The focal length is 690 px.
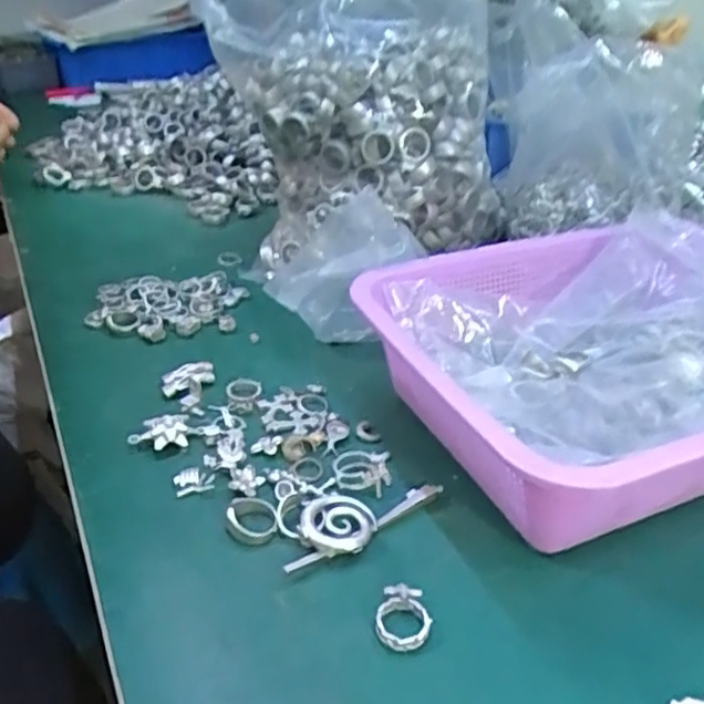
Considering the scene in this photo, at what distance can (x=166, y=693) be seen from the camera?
29.4 cm

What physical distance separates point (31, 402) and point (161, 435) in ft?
1.582

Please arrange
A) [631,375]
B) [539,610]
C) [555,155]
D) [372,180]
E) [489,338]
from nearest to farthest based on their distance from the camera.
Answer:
[539,610] → [631,375] → [489,338] → [372,180] → [555,155]

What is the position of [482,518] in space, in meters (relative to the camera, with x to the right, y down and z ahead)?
(0.072, 0.092, 0.383)

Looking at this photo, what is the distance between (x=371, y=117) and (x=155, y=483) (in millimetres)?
319

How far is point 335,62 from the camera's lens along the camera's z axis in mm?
557

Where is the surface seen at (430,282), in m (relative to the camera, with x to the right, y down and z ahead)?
(0.051, -0.045, 0.452)

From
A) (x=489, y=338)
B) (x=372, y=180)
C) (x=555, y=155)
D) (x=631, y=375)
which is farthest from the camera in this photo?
(x=555, y=155)

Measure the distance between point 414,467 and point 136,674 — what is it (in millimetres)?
183

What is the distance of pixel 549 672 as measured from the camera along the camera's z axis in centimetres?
30.0

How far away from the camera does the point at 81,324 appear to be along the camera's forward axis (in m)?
0.527

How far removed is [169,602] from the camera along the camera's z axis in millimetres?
327

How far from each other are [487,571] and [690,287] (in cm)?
22.4

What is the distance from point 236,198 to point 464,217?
296 millimetres

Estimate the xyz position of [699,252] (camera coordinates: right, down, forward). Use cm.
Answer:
(21.5, -6.1, 43.1)

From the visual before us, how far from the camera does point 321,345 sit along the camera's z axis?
0.528 meters

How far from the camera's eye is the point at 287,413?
0.447 meters

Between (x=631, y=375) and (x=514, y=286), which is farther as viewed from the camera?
(x=514, y=286)

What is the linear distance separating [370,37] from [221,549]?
40.3 centimetres

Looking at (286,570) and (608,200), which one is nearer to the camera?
(286,570)

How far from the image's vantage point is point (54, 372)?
0.499 meters

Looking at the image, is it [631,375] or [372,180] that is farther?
[372,180]

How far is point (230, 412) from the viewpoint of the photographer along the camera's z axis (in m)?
0.446
